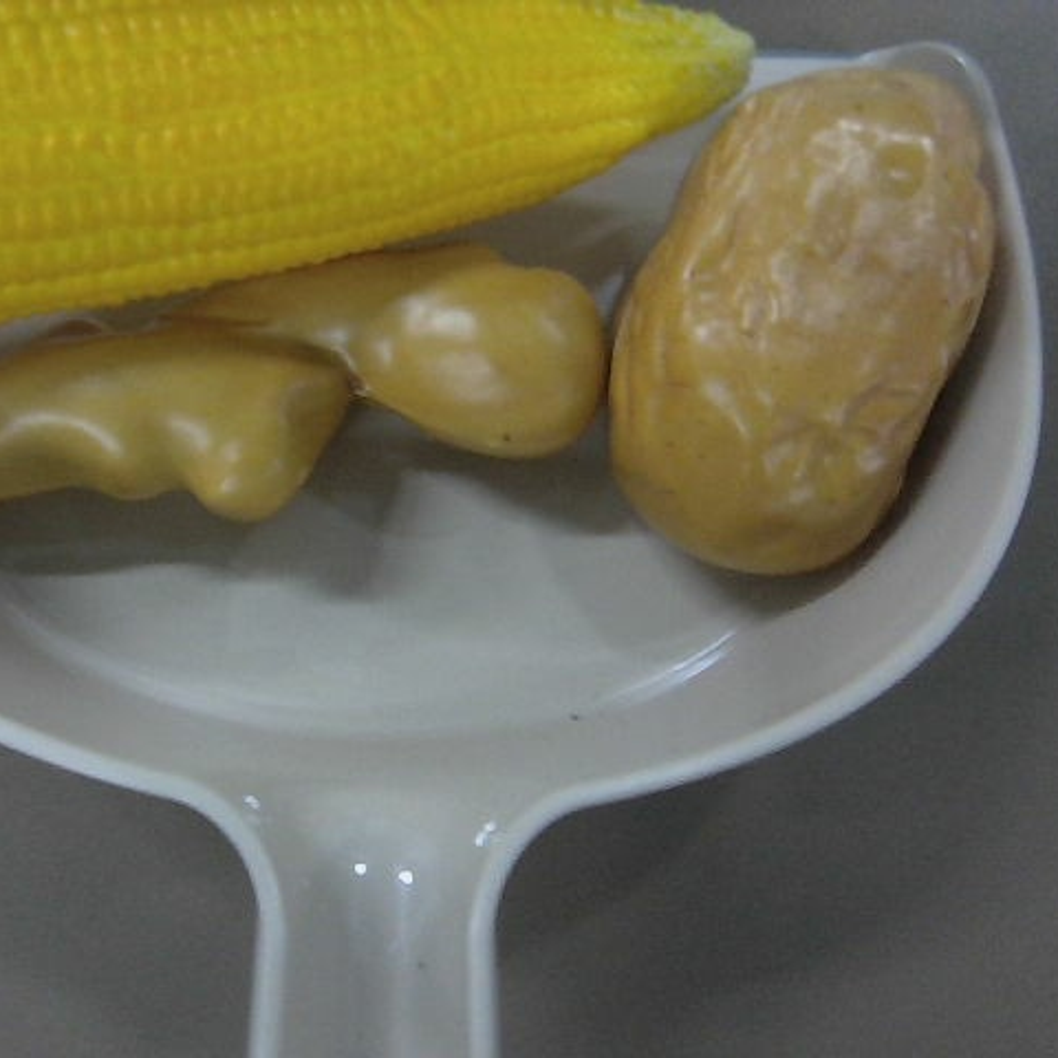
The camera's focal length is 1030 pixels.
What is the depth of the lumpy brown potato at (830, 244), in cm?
17.7
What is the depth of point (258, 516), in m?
0.187
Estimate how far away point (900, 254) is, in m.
0.166
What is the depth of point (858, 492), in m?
0.173
